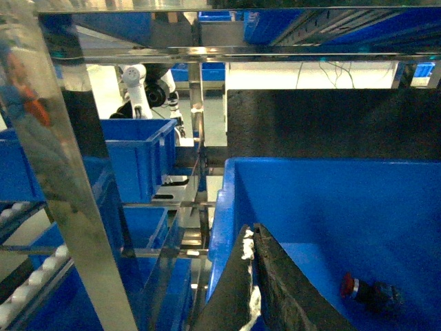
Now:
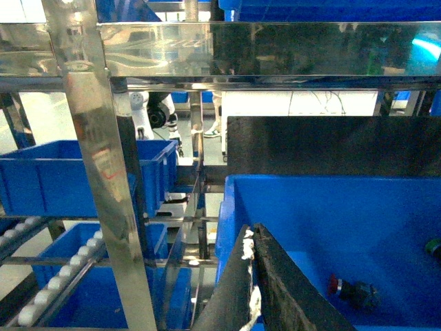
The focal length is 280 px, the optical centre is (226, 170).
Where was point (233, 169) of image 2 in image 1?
[235, 152]
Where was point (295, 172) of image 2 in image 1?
[305, 155]
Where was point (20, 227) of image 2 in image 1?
[6, 213]
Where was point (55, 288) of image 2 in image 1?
[36, 283]
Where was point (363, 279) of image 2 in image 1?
[381, 277]
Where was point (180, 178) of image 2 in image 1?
[180, 160]
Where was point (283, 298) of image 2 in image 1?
on the gripper
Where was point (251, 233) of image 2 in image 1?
on the gripper
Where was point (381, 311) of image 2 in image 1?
[403, 315]
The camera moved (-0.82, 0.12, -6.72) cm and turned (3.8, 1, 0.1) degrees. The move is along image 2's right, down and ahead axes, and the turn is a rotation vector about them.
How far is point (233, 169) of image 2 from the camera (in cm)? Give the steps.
Match in image 1: (235, 152)
Lens distortion: small
Without the rotation = (235, 152) rotated by (-3.8, -1, -0.1) degrees = (230, 171)
Parallax in x = 230 - 233 = -3 px, too small to triangulate
Depth ≈ 53.2 cm
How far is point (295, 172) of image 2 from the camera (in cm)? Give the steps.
Match in image 1: (305, 155)
Lens distortion: small
Without the rotation = (305, 155) rotated by (-3.8, -1, -0.1) degrees = (300, 173)
Parallax in x = 300 - 295 = 5 px, too small to triangulate
Depth ≈ 53.1 cm
